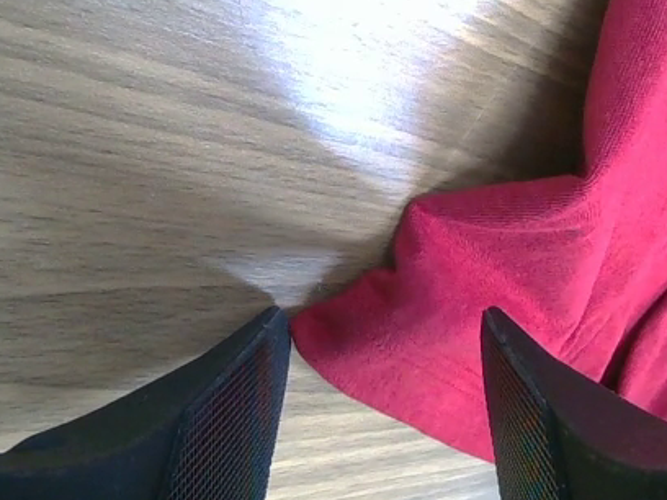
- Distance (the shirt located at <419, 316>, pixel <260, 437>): 0.05 metres
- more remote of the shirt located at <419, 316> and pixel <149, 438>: The shirt located at <419, 316>
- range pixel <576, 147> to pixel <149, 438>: 0.14 metres
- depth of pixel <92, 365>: 0.14 metres
